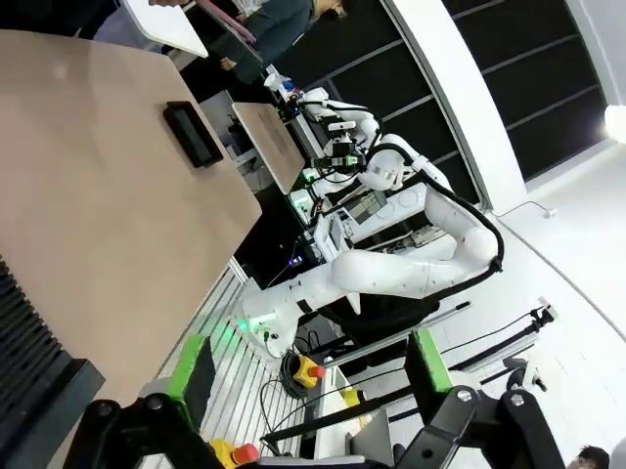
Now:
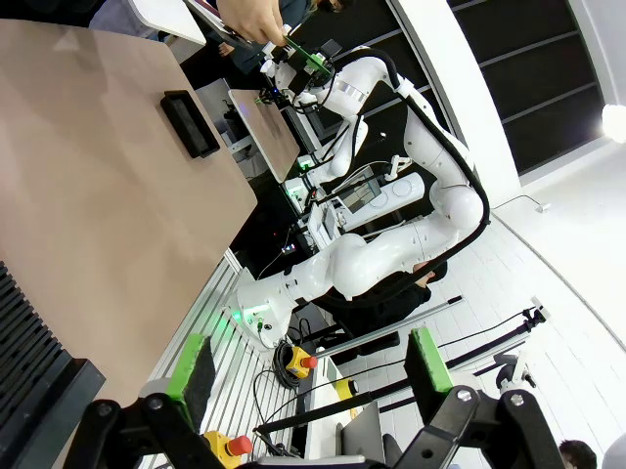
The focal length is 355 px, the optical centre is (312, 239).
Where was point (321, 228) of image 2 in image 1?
[327, 239]
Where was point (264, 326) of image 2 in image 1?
[271, 336]
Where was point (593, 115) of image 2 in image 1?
[596, 117]
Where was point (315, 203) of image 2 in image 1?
[321, 215]
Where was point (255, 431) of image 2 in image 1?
[262, 440]
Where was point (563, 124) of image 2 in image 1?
[567, 128]
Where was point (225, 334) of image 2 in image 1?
[231, 343]
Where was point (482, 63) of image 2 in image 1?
[484, 71]
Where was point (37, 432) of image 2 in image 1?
[34, 429]
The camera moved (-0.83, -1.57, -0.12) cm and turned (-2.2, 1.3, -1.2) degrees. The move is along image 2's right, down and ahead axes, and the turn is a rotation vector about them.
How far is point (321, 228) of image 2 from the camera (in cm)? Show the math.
Same point in image 1: (327, 239)
Lens distortion: small
Without the rotation = (327, 239) rotated by (2.2, -1.3, 1.2) degrees = (319, 226)
Disparity in x = 319 - 321 = -2 px, too small to triangulate
Depth by eye ≈ 226.8 cm
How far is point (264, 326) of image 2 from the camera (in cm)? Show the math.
Same point in image 1: (271, 336)
Lens distortion: small
Without the rotation = (271, 336) rotated by (2.2, -1.3, 1.2) degrees = (261, 321)
Disparity in y = 321 - 326 = -5 px, too small to triangulate
Depth by eye ≈ 98.4 cm
